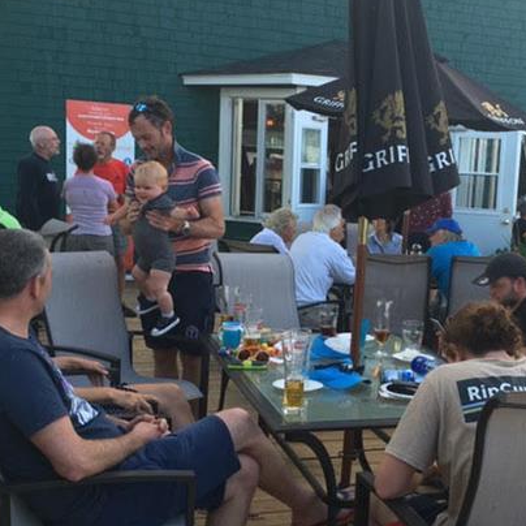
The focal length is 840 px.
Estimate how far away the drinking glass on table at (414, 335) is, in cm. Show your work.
Edge pixels: (412, 319), (412, 350)
True span ≈ 13.1 cm
Span in the image = 350 - 319 = 31 px
Distance = focal length * true span / span in the image = 840 * 13.1 / 31 = 355.0 cm
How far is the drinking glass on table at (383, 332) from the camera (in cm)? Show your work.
Edge pixels: (383, 299), (378, 355)
True span ≈ 23.5 cm
Span in the image = sqrt((383 - 378)^2 + (355 - 299)^2) = 56 px
Distance = focal length * true span / span in the image = 840 * 23.5 / 56 = 352.5 cm
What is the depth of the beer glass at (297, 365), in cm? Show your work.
Edge pixels: (295, 329), (295, 412)
True span ≈ 27.3 cm
Span in the image = 412 - 329 = 83 px
Distance = focal length * true span / span in the image = 840 * 27.3 / 83 = 276.3 cm
